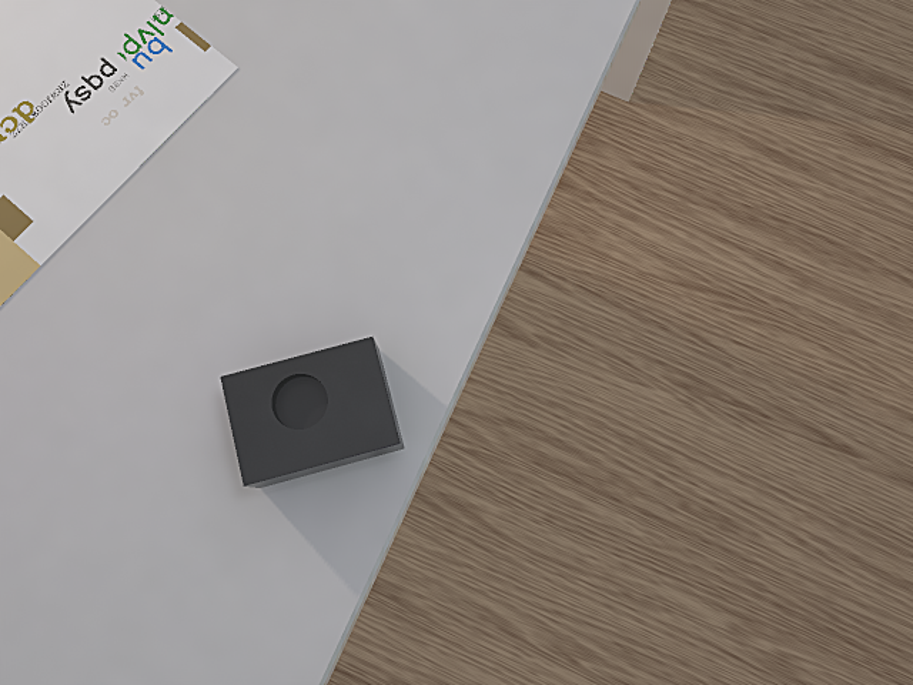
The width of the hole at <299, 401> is 0.027 m.
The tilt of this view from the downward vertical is 12°.
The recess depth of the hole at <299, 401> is 0.009 m.
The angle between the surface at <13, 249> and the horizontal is 0°.
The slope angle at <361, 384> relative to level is 0°.
